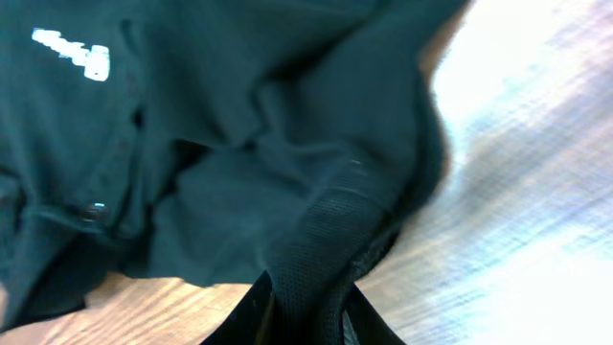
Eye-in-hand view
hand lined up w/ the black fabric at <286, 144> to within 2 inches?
Yes.
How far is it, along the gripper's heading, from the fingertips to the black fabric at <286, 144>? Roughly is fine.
6 centimetres.
